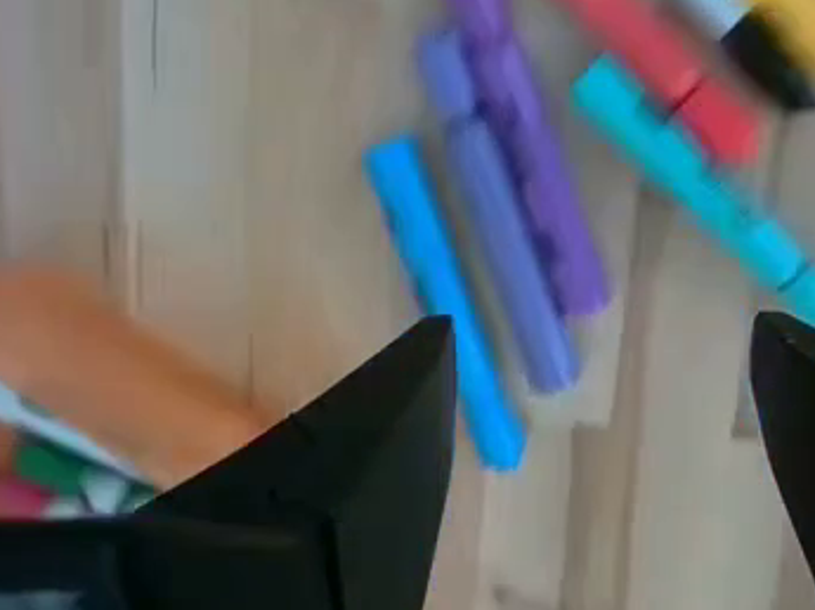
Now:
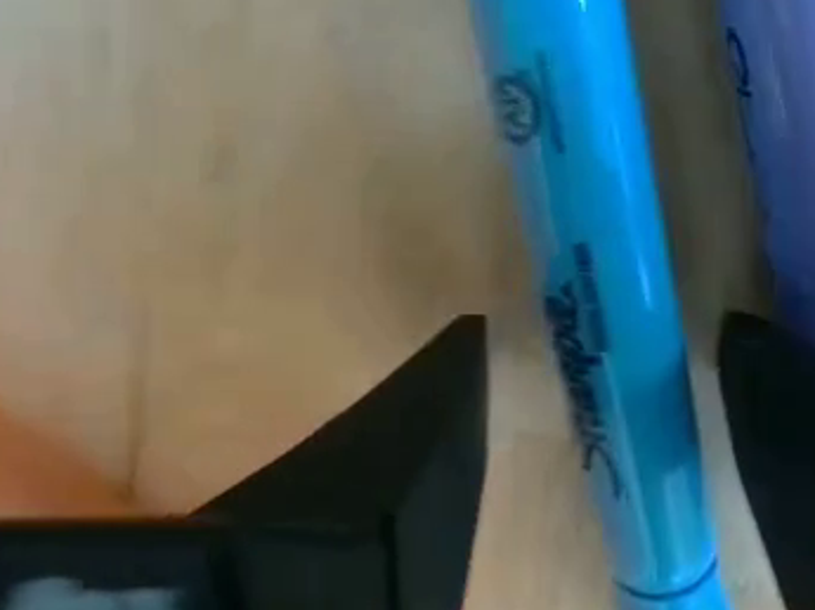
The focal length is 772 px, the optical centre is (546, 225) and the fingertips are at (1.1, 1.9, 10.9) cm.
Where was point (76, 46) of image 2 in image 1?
[229, 216]
